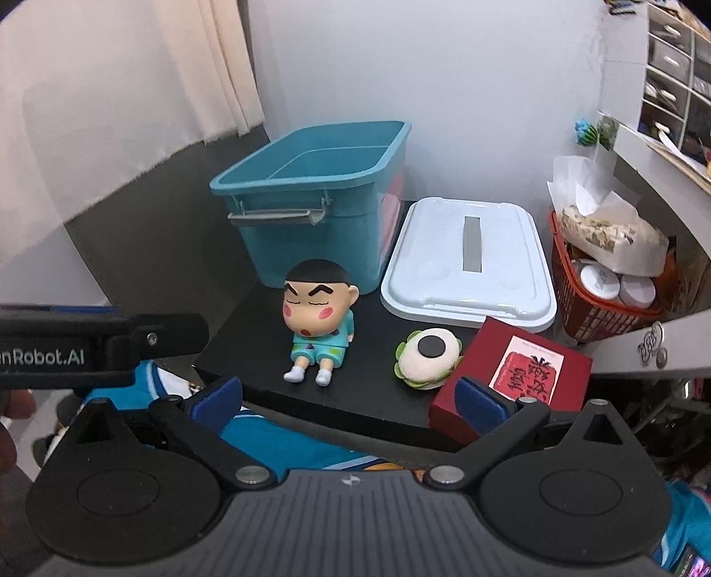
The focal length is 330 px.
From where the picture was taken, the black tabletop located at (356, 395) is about 28.5 cm away.
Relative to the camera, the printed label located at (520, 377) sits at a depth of 22.6 cm.
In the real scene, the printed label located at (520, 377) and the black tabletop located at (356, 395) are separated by 14.2 cm, point to point.
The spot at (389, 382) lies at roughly 29.2 cm from the camera.
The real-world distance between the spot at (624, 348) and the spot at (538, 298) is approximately 11.3 cm.
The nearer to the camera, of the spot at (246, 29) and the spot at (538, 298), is the spot at (538, 298).
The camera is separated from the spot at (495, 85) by 41.0 cm.
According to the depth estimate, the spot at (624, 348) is 23.9 cm from the camera.
